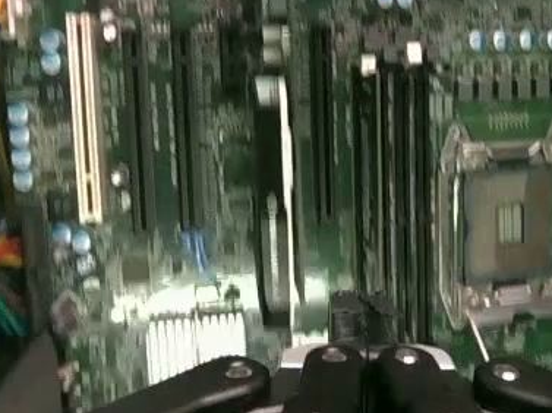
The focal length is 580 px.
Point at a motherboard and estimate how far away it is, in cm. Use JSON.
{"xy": [195, 122], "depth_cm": 25.8}
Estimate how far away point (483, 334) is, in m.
0.294
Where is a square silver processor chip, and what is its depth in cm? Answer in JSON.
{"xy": [507, 205], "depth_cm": 29.0}
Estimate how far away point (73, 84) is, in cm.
23.9
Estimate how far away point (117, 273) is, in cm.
25.6
